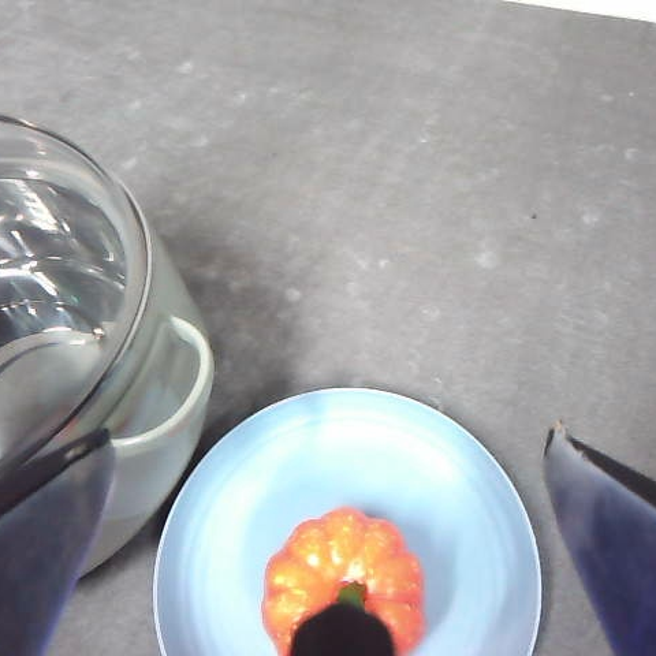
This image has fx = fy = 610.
Q: need to line up on the plate located at (431,479), how much each way
A: Right by 5.8 cm, down by 14.1 cm.
Q: What's the approach distance from the fingertips to the plate located at (431,479)?
A: 18.7 cm.
